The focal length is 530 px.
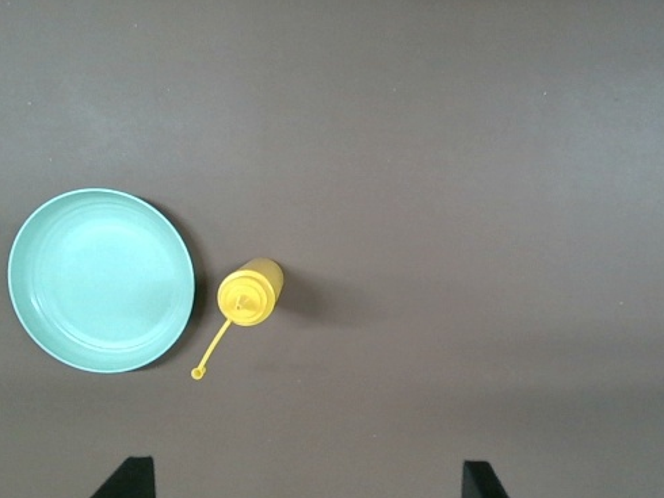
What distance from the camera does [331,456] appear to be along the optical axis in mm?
595

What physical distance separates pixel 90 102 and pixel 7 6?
0.411 feet

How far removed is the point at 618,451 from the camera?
0.58m

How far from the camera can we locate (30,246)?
567 mm

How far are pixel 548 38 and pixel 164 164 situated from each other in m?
0.43

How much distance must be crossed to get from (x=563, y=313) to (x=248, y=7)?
18.53 inches

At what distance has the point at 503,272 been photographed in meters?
0.57

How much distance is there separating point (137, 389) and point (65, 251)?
17.3 cm

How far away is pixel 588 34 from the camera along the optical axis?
1.803 feet

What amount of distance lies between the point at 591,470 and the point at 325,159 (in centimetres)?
47.2

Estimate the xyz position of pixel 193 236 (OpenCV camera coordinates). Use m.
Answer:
(-0.151, -0.013, 0.579)

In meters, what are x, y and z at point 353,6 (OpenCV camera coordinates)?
(0.022, -0.250, 0.554)

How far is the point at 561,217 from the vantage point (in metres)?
0.56

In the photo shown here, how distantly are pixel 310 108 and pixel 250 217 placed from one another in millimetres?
132

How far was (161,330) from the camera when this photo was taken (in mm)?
574

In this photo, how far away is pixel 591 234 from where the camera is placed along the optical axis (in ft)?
1.85

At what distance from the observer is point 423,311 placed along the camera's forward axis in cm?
57.7

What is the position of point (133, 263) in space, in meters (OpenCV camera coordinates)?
(-0.216, 0.016, 0.577)
